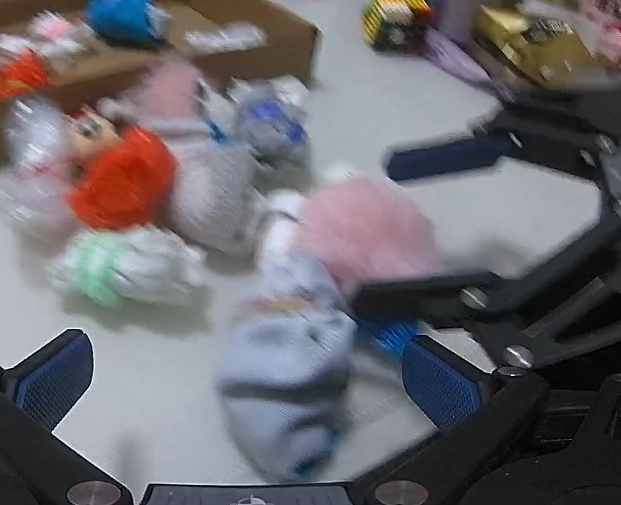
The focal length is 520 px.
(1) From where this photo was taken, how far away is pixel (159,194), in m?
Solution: 0.237
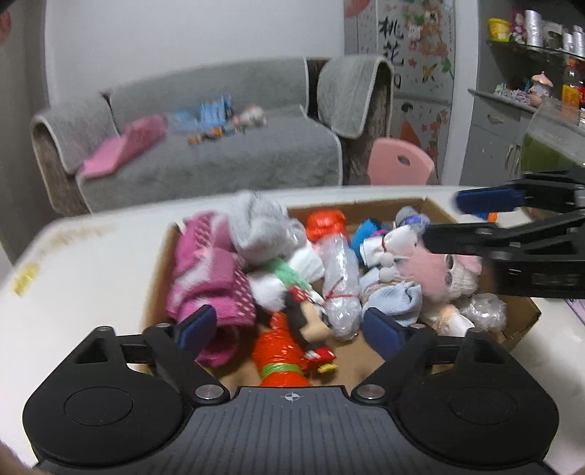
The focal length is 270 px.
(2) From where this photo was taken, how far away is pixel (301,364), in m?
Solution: 0.178
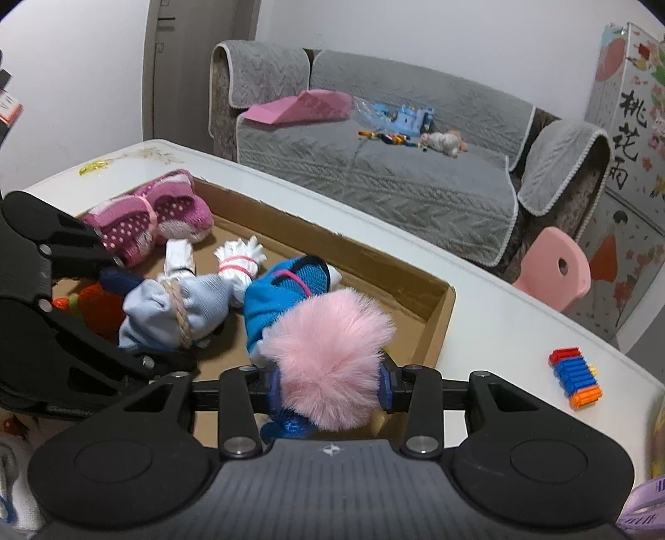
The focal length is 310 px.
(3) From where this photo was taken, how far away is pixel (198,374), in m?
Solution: 0.183
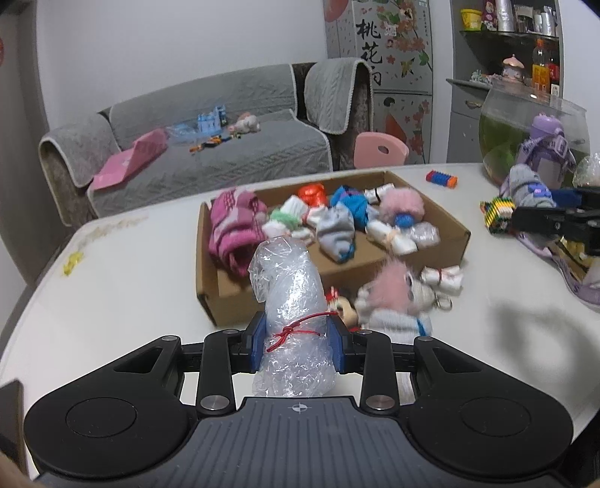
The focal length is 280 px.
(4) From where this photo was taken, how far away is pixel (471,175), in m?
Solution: 0.583
